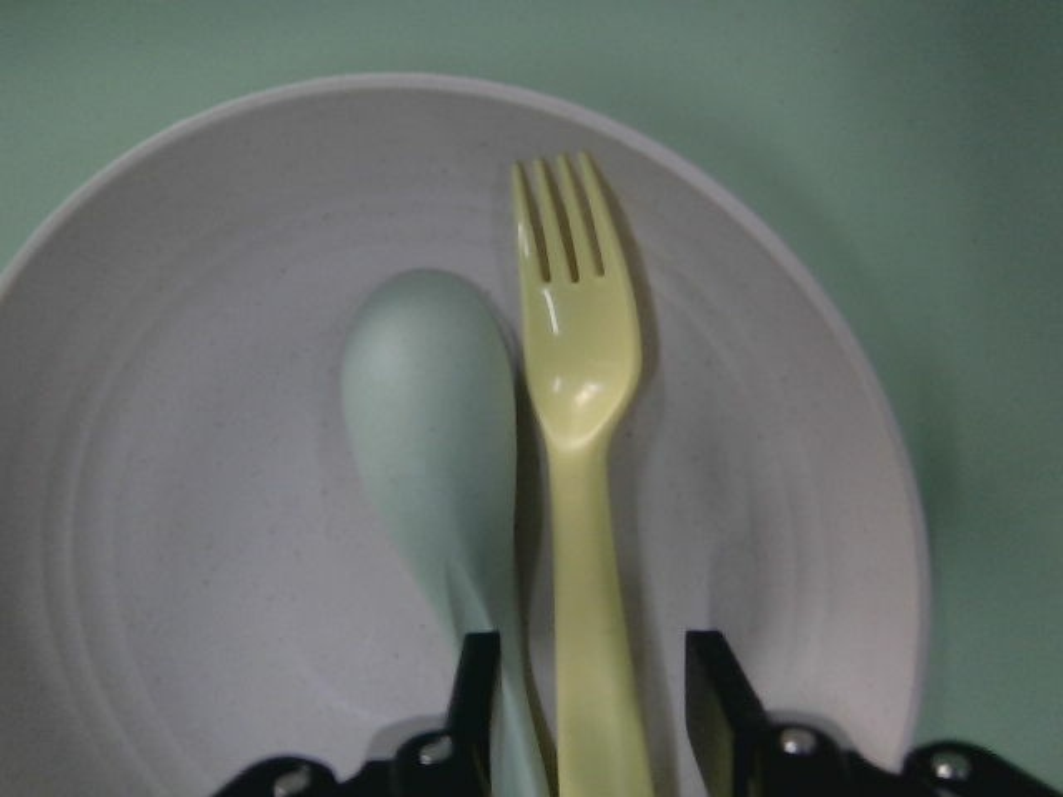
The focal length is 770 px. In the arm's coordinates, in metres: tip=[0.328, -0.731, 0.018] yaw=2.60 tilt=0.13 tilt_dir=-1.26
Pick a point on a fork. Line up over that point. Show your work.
Fork: at (577, 298)
Spot straight below the gripper: (592, 677)
Error right in the image ≈ -0.002 m
Error up in the image ≈ 0.078 m
Image right, in the arm's axes = (cos(yaw), sin(yaw)) = (cos(2.60), sin(2.60)) = (-0.857, 0.516)
Image up, in the arm's axes = (-sin(yaw), cos(yaw)) = (-0.516, -0.857)
Move = error right × image right + error up × image up = -0.002 × (-0.857, 0.516) + 0.078 × (-0.516, -0.857) = (-0.039, -0.068) m
Goal = tip + move = (0.328, -0.731) + (-0.039, -0.068) = (0.289, -0.799) m
Distance to move = √((-0.039)² + (-0.068)²) = 0.078 m
Lined up to begin with (within 0.02 m)? 0.078 ≥ 0.02, so no
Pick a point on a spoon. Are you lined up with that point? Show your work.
Spoon: at (429, 414)
Spot straight below the gripper: (592, 677)
Error right in the image ≈ -0.032 m
Error up in the image ≈ 0.055 m
Image right, in the arm's axes = (cos(yaw), sin(yaw)) = (cos(2.60), sin(2.60)) = (-0.857, 0.516)
Image up, in the arm's axes = (-sin(yaw), cos(yaw)) = (-0.516, -0.857)
Move = error right × image right + error up × image up = -0.032 × (-0.857, 0.516) + 0.055 × (-0.516, -0.857) = (-0.001, -0.064) m
Goal = tip + move = (0.328, -0.731) + (-0.001, -0.064) = (0.327, -0.795) m
Distance to move = √((-0.001)² + (-0.064)²) = 0.064 m
Lined up (within 0.02 m)? 0.064 ≥ 0.02, so no
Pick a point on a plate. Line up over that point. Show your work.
Plate: at (211, 610)
Spot straight below the gripper: (592, 677)
Error right in the image ≈ -0.087 m
Error up in the image ≈ 0.012 m
Image right, in the arm's axes = (cos(yaw), sin(yaw)) = (cos(2.60), sin(2.60)) = (-0.857, 0.516)
Image up, in the arm's axes = (-sin(yaw), cos(yaw)) = (-0.516, -0.857)
Move = error right × image right + error up × image up = -0.087 × (-0.857, 0.516) + 0.012 × (-0.516, -0.857) = (0.068, -0.055) m
Goal = tip + move = (0.328, -0.731) + (0.068, -0.055) = (0.396, -0.786) m
Distance to move = √(0.068² + (-0.055)²) = 0.087 m
Lined up to begin with (within 0.02 m)? 0.087 ≥ 0.02, so no
